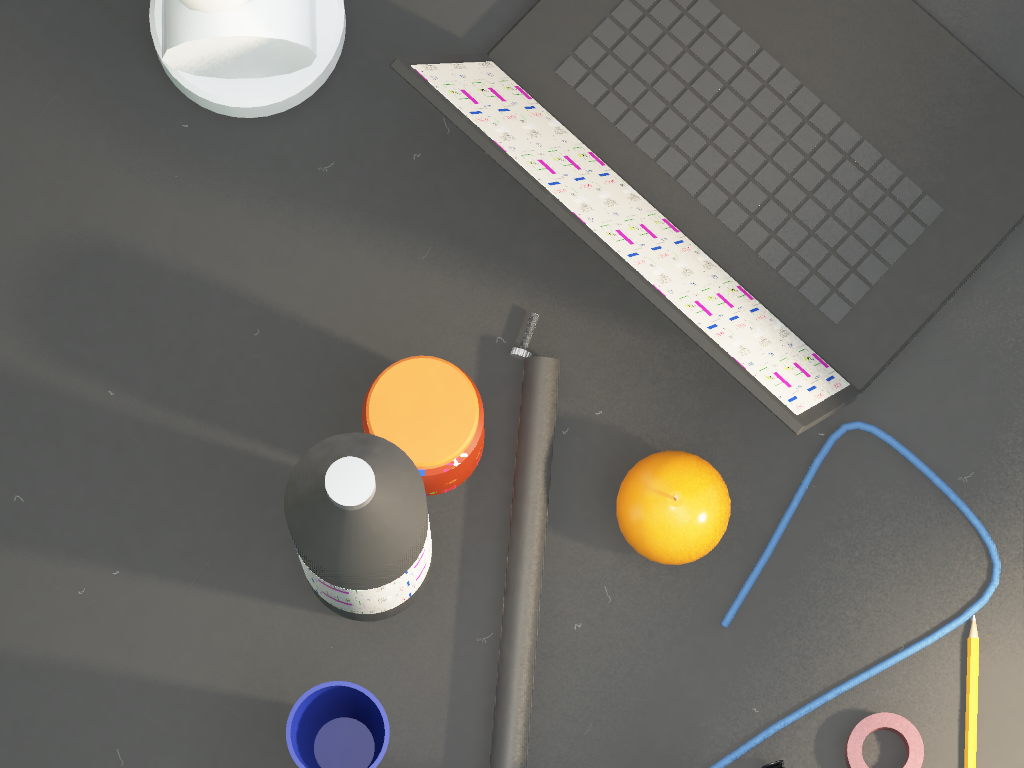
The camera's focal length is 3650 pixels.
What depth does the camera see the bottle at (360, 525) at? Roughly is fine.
2.2 meters.
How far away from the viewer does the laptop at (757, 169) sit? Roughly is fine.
2.5 meters.
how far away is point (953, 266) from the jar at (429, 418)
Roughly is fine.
0.4 meters.
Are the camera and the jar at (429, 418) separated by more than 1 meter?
Yes.
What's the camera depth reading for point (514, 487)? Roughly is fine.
2.5 meters.
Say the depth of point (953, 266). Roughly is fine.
2.5 meters.
